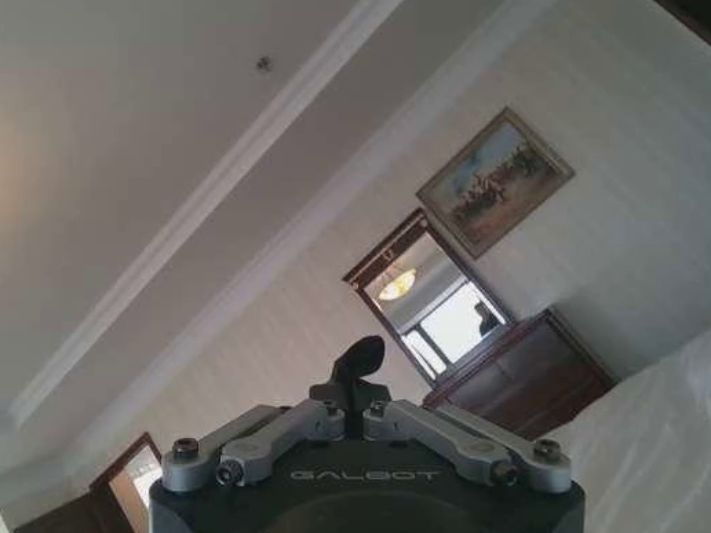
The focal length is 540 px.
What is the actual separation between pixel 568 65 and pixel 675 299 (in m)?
1.52

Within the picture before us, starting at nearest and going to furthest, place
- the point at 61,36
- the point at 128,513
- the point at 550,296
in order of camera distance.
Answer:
the point at 61,36 < the point at 550,296 < the point at 128,513

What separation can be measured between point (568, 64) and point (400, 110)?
1058mm

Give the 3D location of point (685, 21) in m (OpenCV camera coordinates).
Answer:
(1.799, -1.343, 3.066)

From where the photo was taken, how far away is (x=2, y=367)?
3221mm

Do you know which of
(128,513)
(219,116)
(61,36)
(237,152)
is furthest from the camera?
(128,513)

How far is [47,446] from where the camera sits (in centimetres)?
437.0

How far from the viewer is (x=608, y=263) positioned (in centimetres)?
326.6

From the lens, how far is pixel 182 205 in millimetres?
3138

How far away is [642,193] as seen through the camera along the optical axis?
3206 millimetres

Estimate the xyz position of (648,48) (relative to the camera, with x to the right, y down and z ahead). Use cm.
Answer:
(168.2, -125.6, 321.4)

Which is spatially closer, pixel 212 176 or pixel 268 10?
pixel 268 10

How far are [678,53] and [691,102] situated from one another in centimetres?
29.5

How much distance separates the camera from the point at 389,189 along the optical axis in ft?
12.43

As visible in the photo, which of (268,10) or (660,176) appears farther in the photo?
(660,176)

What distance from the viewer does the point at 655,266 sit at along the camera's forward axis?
317.7cm

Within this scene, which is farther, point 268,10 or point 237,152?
point 237,152

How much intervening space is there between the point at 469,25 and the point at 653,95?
3.775 ft

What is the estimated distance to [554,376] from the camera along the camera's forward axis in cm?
290.4

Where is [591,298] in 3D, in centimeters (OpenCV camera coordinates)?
(139.9, 19.0, 329.7)

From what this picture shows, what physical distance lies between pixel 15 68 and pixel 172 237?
4.962 ft

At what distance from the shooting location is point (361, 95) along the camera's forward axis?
3251mm

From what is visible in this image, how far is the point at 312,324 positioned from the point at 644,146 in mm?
2403
